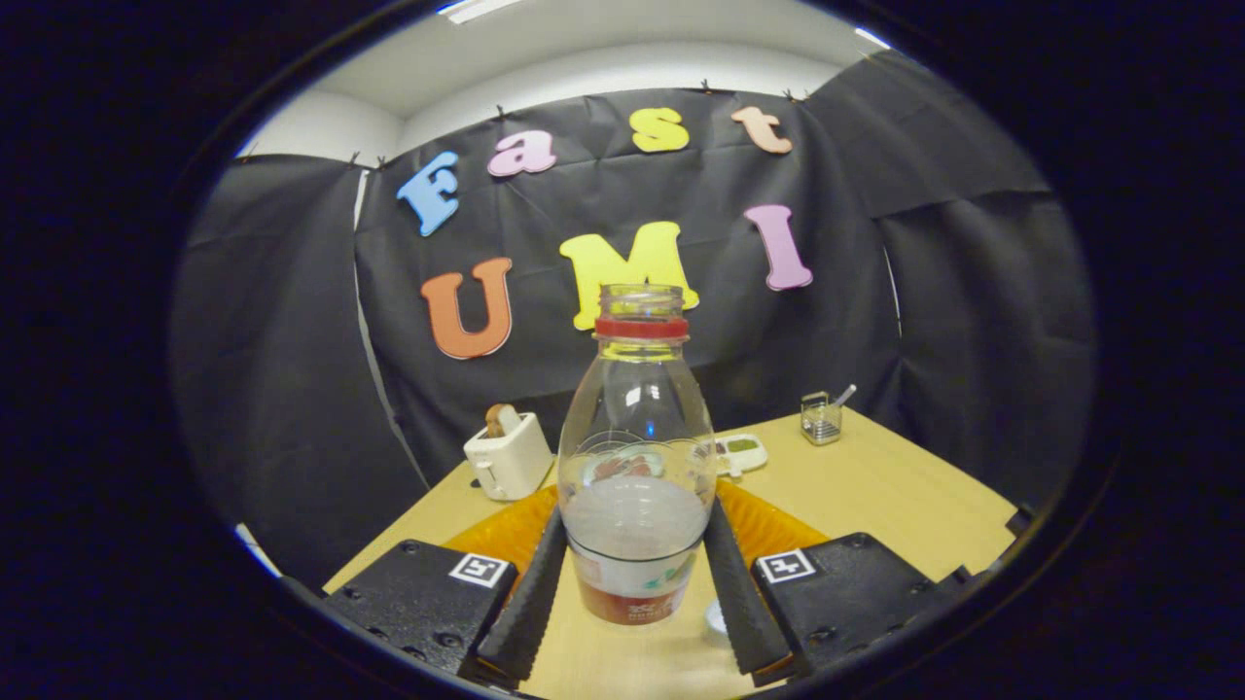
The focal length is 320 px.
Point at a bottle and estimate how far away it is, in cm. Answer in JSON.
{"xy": [637, 474], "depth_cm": 9.4}
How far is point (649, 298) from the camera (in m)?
0.098
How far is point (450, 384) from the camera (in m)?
0.846
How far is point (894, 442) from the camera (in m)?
0.499
